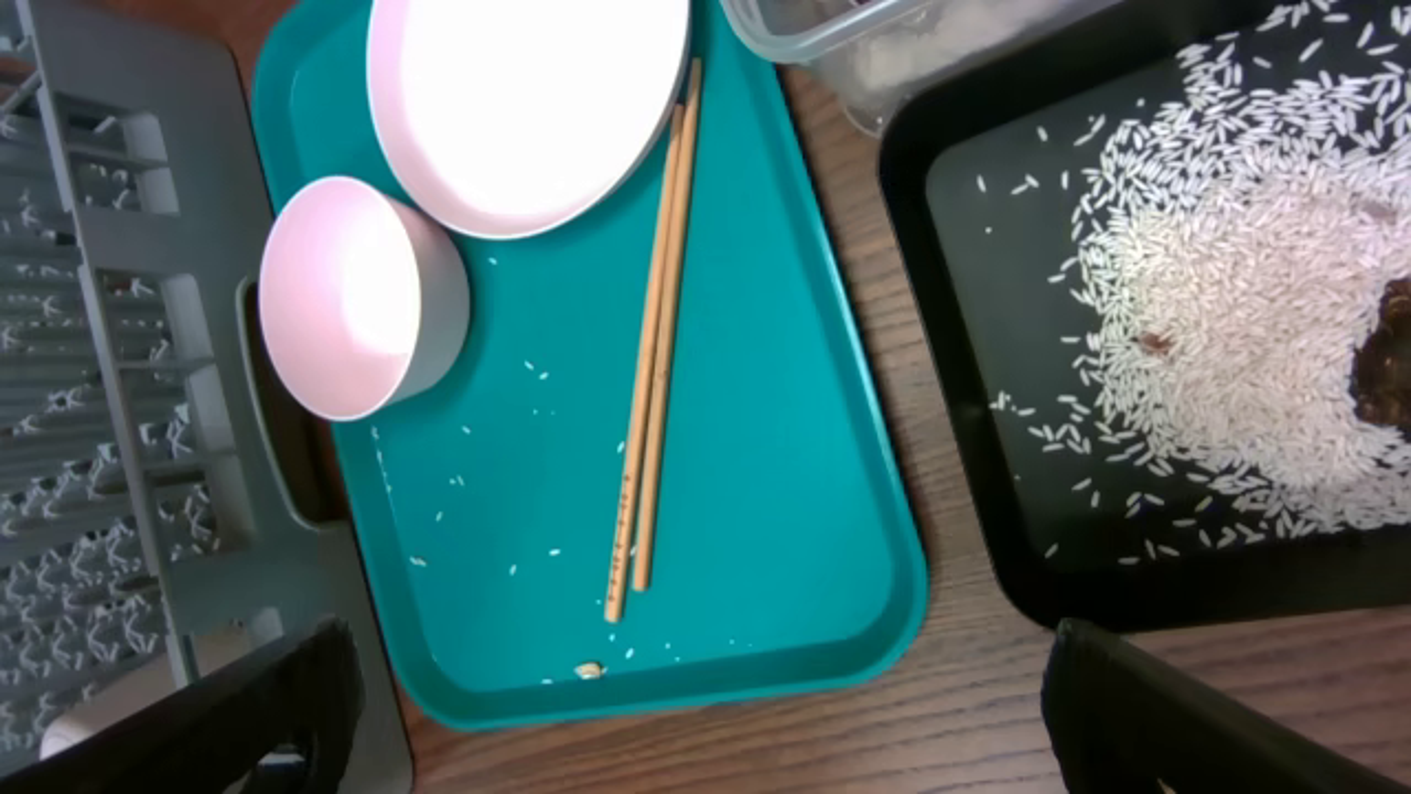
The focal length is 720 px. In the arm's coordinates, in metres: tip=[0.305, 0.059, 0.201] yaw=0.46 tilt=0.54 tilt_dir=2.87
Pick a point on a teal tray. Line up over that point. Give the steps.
Teal tray: pixel (781, 607)
Where the gripper would land: (917, 444)
Error right in the image ≈ -0.056 m
Error up in the image ≈ -0.076 m
Image right, in the arm's axes = (cos(yaw), sin(yaw)) = (cos(0.46), sin(0.46)) = (0.896, 0.444)
Image up, in the arm's axes = (-sin(yaw), cos(yaw)) = (-0.444, 0.896)
Move = error right * image right + error up * image up = -0.056 * (0.896, 0.444) + (-0.076) * (-0.444, 0.896) = (-0.016, -0.093) m
Goal = tip + move = (0.305, 0.059) + (-0.016, -0.093) = (0.289, -0.034) m
Length of the move = sqrt((-0.016)^2 + (-0.093)^2) = 0.094 m
Lined up before moving (within 0.02 m)? 0.094 >= 0.02, so no
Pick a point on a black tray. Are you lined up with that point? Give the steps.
Black tray: pixel (1326, 572)
Where the gripper would land: (917, 444)
Error right in the image ≈ 0.127 m
Error up in the image ≈ -0.029 m
Image right, in the arm's axes = (cos(yaw), sin(yaw)) = (cos(0.46), sin(0.46)) = (0.896, 0.444)
Image up, in the arm's axes = (-sin(yaw), cos(yaw)) = (-0.444, 0.896)
Move = error right * image right + error up * image up = 0.127 * (0.896, 0.444) + (-0.029) * (-0.444, 0.896) = (0.127, 0.030) m
Goal = tip + move = (0.305, 0.059) + (0.127, 0.030) = (0.432, 0.089) m
Length of the move = sqrt(0.127^2 + 0.030^2) = 0.130 m
Lined up (within 0.02 m)? 0.130 >= 0.02, so no
